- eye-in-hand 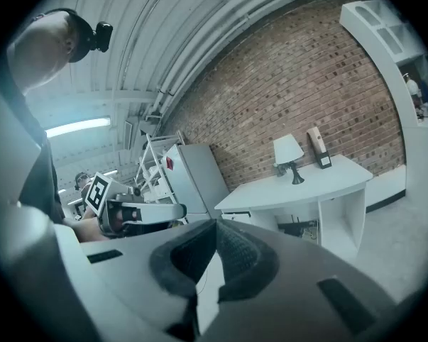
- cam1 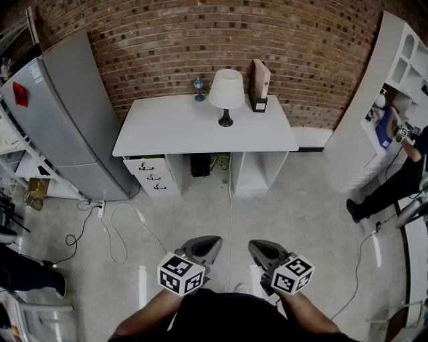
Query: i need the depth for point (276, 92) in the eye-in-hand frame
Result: 829 mm.
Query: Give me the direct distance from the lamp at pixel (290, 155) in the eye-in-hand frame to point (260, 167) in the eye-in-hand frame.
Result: 599 mm.
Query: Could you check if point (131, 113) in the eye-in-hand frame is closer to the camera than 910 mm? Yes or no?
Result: No.
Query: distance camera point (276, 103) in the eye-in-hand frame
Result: 867 mm.
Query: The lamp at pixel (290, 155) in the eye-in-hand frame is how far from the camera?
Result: 600 mm.
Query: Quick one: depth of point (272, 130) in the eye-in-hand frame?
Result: 983 mm.
